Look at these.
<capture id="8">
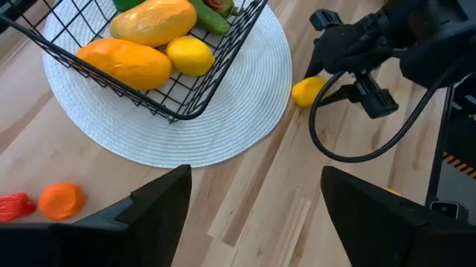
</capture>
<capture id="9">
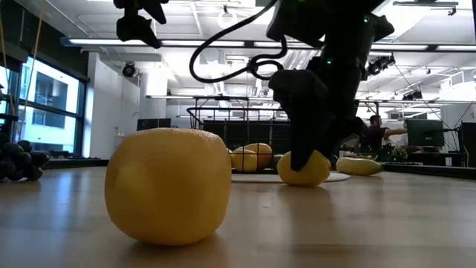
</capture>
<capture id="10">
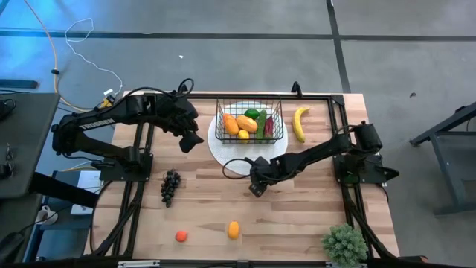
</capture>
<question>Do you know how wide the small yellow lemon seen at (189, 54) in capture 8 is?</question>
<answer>~0.060 meters.</answer>
